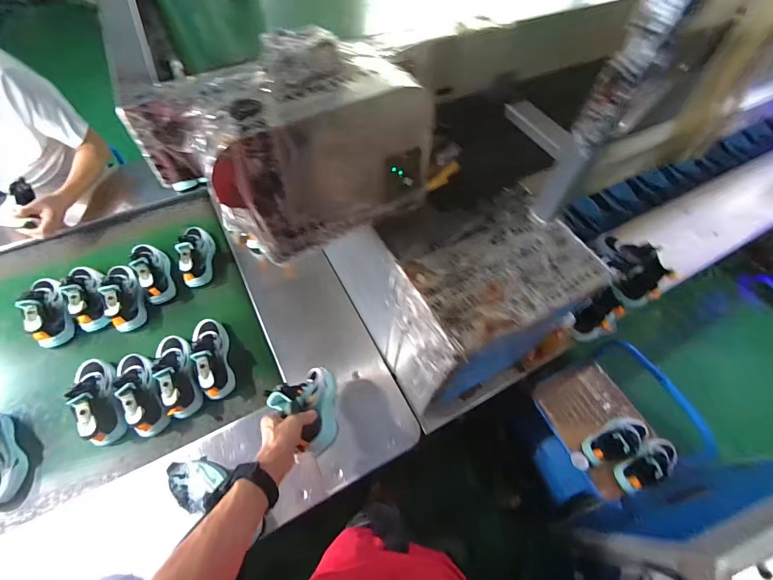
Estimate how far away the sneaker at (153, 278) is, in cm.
97.0
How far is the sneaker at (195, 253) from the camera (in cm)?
100.4
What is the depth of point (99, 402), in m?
0.746
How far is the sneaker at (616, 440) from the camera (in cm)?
96.9
